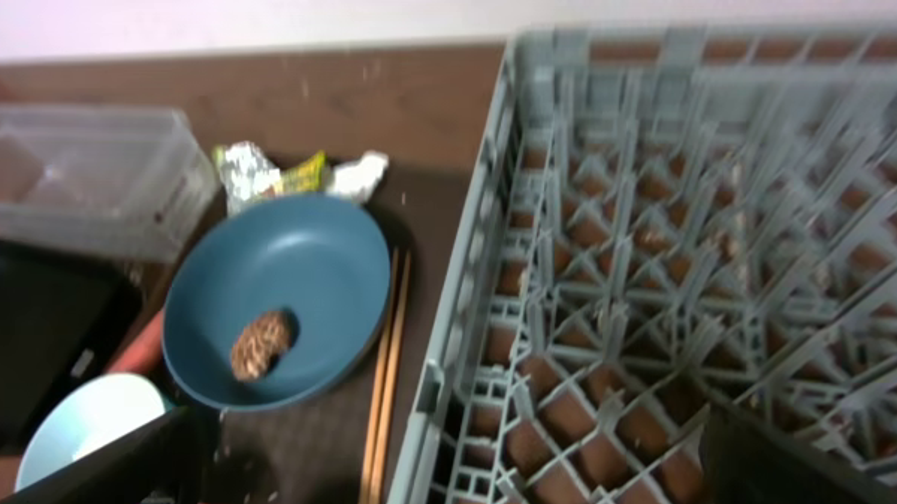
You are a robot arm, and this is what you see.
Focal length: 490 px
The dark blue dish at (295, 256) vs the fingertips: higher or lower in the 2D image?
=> Higher.
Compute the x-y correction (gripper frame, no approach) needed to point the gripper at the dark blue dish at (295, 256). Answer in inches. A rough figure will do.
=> Left by 6 in and down by 4 in.
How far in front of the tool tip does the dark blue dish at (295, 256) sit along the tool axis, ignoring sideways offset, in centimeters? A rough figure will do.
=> Roughly 36 cm.
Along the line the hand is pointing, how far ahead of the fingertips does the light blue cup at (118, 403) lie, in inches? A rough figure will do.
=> Roughly 9 in.
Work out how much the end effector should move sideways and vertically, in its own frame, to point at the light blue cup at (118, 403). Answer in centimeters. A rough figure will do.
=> Left by 27 cm and down by 19 cm.
